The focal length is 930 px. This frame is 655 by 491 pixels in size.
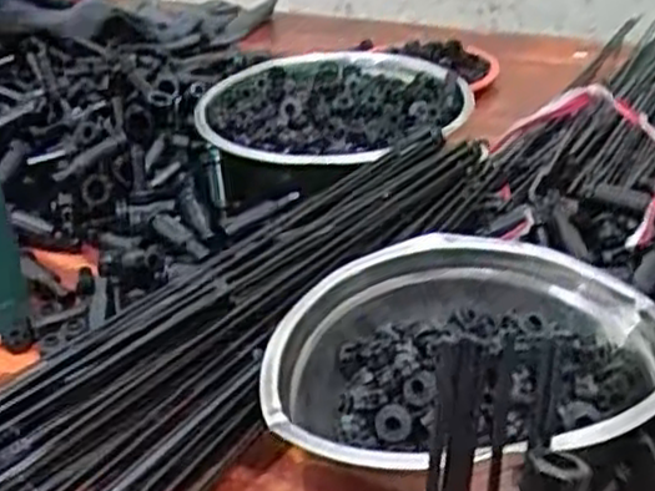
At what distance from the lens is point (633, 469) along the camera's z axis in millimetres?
472

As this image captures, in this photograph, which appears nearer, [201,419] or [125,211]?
[201,419]

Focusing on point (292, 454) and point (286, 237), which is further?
point (286, 237)

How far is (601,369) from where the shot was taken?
0.504 metres

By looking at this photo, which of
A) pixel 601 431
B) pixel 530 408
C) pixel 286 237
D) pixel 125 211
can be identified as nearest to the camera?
pixel 601 431

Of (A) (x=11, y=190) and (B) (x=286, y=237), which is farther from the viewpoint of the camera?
(A) (x=11, y=190)

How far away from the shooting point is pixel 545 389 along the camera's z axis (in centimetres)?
48.2

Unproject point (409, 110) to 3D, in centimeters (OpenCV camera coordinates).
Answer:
(6.7, -11.0, 76.0)

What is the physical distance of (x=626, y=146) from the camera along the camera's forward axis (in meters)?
0.745

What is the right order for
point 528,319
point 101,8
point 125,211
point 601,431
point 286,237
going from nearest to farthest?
point 601,431 → point 528,319 → point 286,237 → point 125,211 → point 101,8

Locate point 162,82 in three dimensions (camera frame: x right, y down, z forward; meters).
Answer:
(-0.149, -0.147, 0.841)

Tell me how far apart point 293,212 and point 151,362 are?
16.5cm

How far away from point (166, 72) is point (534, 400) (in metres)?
0.528

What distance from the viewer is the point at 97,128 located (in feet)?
2.469

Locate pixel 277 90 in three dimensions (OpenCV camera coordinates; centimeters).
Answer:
(-4.3, -13.2, 79.5)

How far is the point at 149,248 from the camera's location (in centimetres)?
65.9

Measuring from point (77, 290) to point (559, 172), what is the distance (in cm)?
36.1

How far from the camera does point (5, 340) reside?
615 mm

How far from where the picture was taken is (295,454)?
50.4cm

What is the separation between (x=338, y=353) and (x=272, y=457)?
73mm

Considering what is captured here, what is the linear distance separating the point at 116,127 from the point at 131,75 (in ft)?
0.311

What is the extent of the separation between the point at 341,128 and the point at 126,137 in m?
0.175

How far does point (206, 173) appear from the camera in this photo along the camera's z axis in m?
0.712
